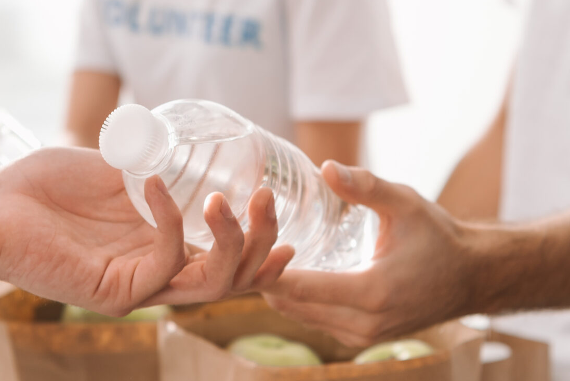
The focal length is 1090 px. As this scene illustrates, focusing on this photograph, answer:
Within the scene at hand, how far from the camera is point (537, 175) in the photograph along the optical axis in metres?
1.45

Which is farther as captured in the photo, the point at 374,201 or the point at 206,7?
the point at 206,7

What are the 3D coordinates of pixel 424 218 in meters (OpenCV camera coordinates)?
(0.12, 0.02, 0.93)

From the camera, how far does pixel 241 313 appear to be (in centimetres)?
109

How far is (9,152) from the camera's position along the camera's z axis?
106 cm

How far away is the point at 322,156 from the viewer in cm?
157

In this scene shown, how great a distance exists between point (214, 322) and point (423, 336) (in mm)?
203

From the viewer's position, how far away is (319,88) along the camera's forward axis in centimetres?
155

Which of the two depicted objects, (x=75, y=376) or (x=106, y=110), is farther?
(x=106, y=110)

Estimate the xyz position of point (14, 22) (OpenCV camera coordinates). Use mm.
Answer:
(-1045, -651, 4185)

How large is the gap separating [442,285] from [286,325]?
0.71 ft

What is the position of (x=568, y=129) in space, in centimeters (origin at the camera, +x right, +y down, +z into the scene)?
(36, -8, 140)

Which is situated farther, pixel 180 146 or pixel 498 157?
pixel 498 157

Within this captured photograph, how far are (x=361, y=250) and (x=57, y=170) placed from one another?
35 centimetres

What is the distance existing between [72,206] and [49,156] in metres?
0.04

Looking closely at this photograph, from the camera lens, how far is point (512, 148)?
1.49 m

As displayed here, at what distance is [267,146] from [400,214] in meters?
0.15

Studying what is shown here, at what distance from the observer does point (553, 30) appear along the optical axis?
56.6 inches

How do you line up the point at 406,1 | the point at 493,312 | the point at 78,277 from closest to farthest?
the point at 78,277 → the point at 493,312 → the point at 406,1

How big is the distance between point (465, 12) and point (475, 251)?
2.26m

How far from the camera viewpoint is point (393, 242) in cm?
92

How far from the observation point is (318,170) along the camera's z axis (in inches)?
42.3

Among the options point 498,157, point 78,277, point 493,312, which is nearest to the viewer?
point 78,277
